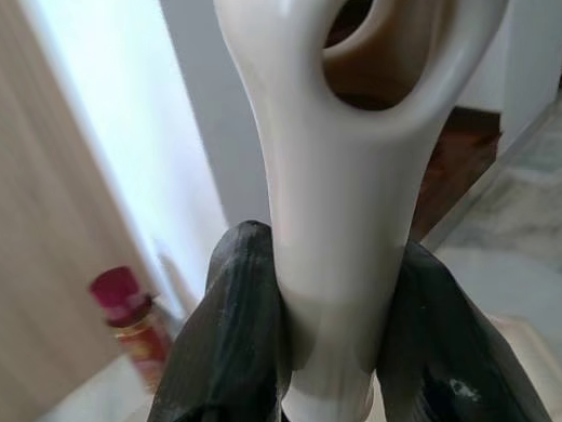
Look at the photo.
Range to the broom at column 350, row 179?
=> Approximately 0.057 m.
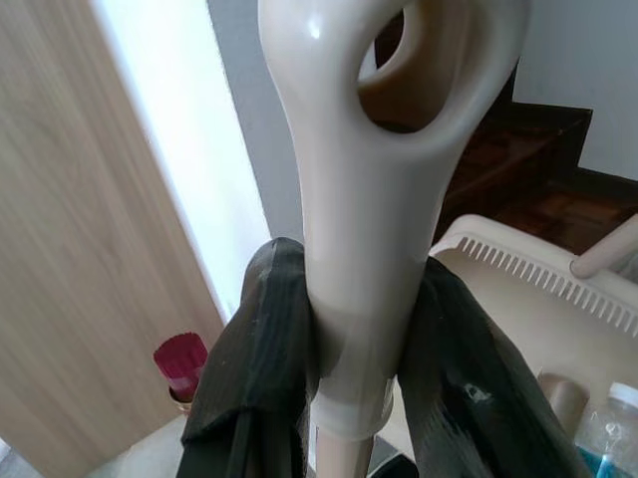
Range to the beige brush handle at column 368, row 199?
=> Approximately 0.059 m.
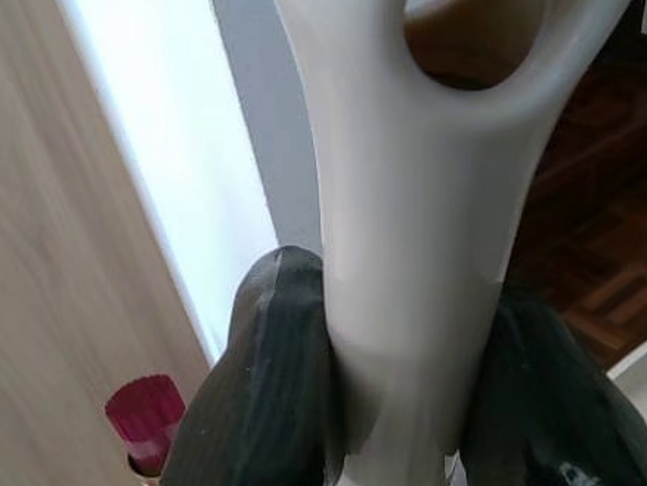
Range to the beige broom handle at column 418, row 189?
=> Approximately 0.058 m.
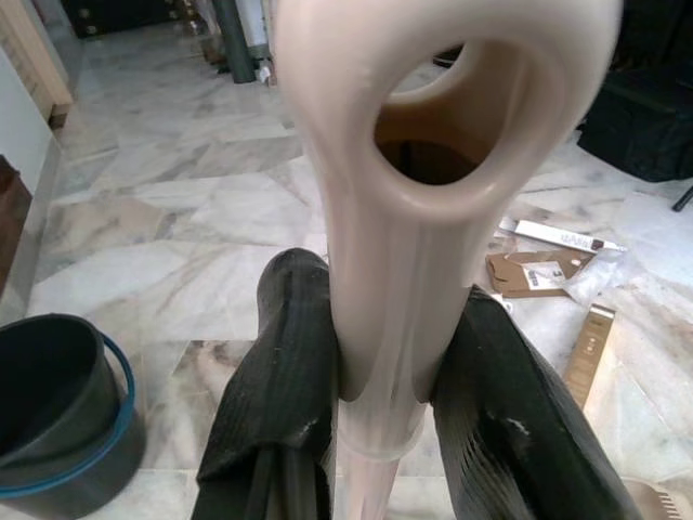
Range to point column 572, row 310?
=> Approximately 1.008 m.
